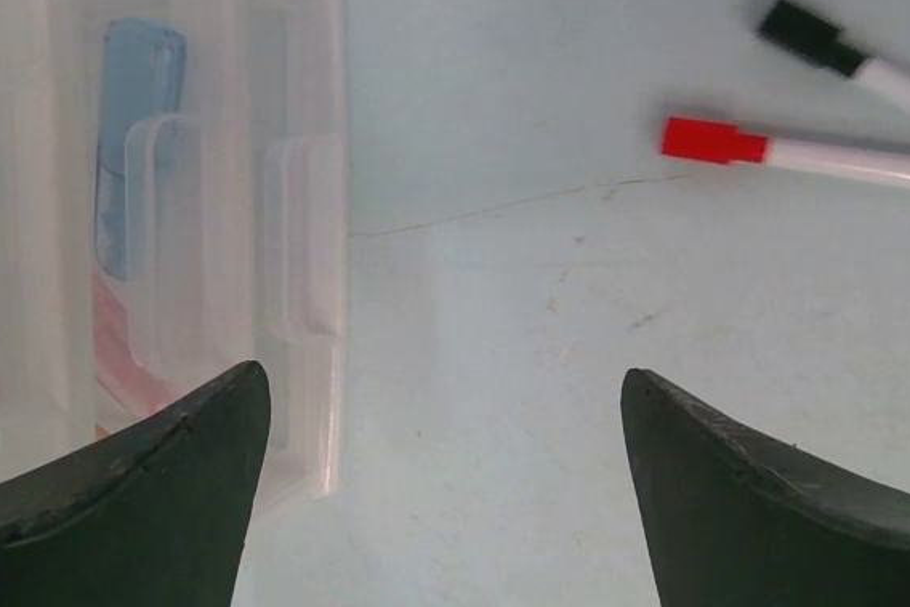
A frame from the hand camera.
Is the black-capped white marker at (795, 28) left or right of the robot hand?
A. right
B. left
A
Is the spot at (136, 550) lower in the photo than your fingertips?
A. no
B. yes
B
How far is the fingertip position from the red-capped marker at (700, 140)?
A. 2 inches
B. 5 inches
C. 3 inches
B
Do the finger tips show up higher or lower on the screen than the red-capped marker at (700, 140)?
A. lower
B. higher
A
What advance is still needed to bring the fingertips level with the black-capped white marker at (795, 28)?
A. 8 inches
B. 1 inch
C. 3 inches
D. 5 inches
D
